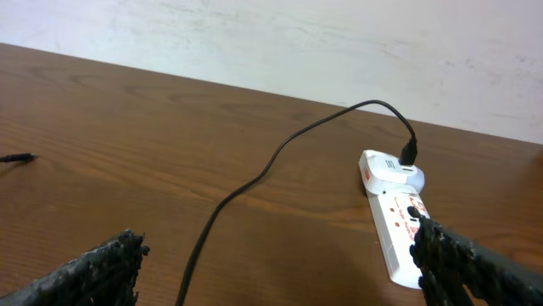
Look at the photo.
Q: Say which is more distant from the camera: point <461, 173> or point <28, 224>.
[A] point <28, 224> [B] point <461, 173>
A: B
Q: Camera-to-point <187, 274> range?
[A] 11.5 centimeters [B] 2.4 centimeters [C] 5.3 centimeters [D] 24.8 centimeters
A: D
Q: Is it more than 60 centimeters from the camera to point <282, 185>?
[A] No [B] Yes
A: A
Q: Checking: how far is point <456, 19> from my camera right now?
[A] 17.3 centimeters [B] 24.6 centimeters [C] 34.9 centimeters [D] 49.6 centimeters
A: D
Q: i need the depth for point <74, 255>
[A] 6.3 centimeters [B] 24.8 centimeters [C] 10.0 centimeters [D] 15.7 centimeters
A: B
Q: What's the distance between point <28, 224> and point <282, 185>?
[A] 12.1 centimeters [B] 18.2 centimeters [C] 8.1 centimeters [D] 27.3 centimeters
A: D
